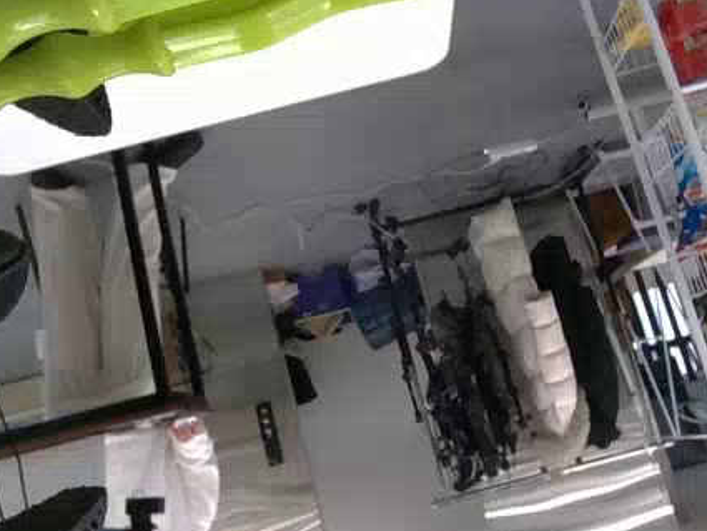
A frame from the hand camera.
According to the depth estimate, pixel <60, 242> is 2.25 metres from the camera.
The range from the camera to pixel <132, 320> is 2.16 metres.
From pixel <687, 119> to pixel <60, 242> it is 1.93 metres.
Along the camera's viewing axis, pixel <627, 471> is 3.43 metres out.
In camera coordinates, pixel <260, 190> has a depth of 2.95 metres.
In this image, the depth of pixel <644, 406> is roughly 3.37 metres.
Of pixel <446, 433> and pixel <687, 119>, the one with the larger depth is pixel <446, 433>.
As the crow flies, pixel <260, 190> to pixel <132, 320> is 0.99 metres.
